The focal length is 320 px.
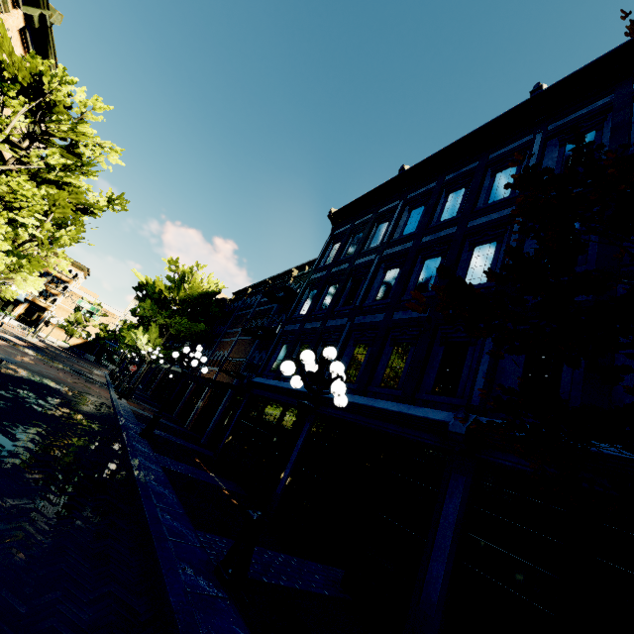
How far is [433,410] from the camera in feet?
21.6

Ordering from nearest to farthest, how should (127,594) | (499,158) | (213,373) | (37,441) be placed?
(127,594) → (37,441) → (499,158) → (213,373)

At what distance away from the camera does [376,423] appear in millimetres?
7594

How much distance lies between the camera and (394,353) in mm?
8773

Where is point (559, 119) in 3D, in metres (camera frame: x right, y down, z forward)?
(6.76, -5.51, 8.84)

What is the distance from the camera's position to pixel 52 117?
43.2ft

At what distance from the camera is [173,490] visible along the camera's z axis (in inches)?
277

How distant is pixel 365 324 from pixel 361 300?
1.28m

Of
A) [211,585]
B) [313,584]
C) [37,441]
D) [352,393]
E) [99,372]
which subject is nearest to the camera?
[211,585]

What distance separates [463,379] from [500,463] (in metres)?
1.90

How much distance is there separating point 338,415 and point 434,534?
3804 mm

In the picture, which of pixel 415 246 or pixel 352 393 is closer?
pixel 352 393

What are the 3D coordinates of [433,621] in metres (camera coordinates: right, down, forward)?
(1.73, 4.53, 4.71)

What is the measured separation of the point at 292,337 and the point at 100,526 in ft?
31.9

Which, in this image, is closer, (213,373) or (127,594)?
(127,594)

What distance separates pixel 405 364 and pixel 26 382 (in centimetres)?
1342

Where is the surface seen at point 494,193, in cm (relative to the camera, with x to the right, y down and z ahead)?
(526, -365, 938)

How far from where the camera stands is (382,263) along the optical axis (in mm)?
11875

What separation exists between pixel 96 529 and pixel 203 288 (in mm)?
21205

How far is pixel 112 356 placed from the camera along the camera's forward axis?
185 feet

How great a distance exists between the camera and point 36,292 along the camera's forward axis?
63.6 ft

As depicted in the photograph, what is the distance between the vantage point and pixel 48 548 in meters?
3.57

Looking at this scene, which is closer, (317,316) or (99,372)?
(317,316)
